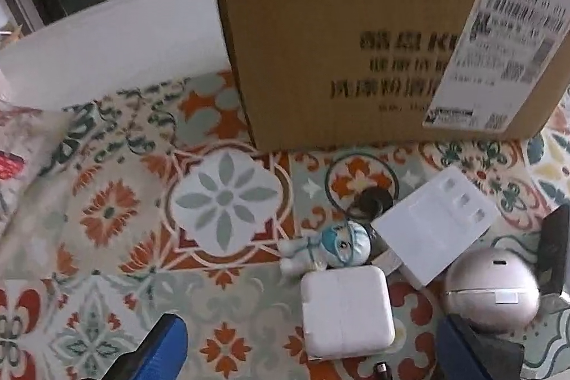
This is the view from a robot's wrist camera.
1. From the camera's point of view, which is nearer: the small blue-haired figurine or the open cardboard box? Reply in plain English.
Between the small blue-haired figurine and the open cardboard box, the one that comes first in depth is the open cardboard box.
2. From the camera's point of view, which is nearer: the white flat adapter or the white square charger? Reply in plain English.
Between the white flat adapter and the white square charger, the one that comes first in depth is the white square charger.
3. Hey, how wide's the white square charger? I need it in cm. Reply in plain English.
The real width of the white square charger is roughly 4.4 centimeters.
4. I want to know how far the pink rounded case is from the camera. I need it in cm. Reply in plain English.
In camera coordinates, the pink rounded case has a depth of 16.4 centimeters.
